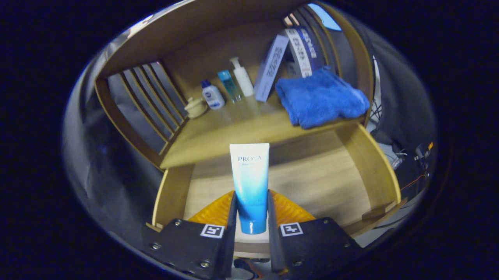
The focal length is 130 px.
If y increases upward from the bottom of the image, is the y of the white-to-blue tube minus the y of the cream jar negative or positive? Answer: negative
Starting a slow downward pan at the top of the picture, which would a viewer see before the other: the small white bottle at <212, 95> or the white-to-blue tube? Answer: the small white bottle
